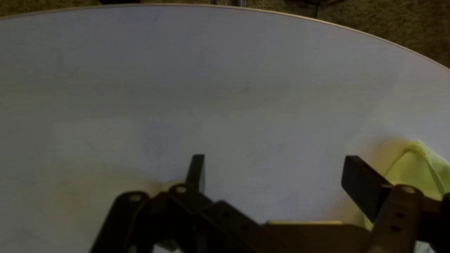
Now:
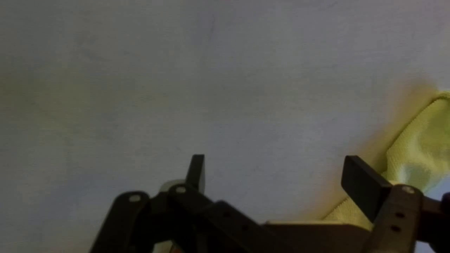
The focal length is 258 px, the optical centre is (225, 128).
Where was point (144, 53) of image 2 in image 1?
[108, 181]
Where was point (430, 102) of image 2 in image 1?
[403, 152]
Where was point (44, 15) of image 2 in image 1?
[34, 175]
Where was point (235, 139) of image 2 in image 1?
hidden
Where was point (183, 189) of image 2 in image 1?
on the gripper
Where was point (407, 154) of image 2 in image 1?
hidden
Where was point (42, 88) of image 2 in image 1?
[40, 222]
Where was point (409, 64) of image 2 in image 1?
[363, 125]
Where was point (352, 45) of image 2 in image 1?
[293, 126]
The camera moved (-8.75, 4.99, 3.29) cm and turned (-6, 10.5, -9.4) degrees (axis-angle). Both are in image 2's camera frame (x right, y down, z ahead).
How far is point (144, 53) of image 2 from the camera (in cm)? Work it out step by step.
Match in image 1: (108, 181)
Lens distortion: small
Without the rotation = (108, 181) rotated by (6, -10.5, 9.4) degrees = (41, 132)
Shift in x = 41 - 144 = -103 px
Pixels from centre = 41 - 225 = -184 px
Depth = (focal length · move right - pixels from centre · move ahead) / shift = (258 · (-8.75) - (-184) · 3.29) / (-103) = (-2257.5 - (-605.36)) / (-103) = -1652.14 / (-103) = 16.0 cm
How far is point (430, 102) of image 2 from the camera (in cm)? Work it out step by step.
Match in image 1: (403, 152)
Lens distortion: small
Without the rotation = (403, 152) rotated by (6, -10.5, 9.4) degrees = (336, 146)
Shift in x = 336 - 430 = -94 px
Pixels from centre = 336 - 225 = 111 px
Depth = (focal length · move right - pixels from centre · move ahead) / shift = (258 · (-8.75) - 111 · 3.29) / (-94) = (-2257.5 - 365.19) / (-94) = -2622.69 / (-94) = 27.9 cm
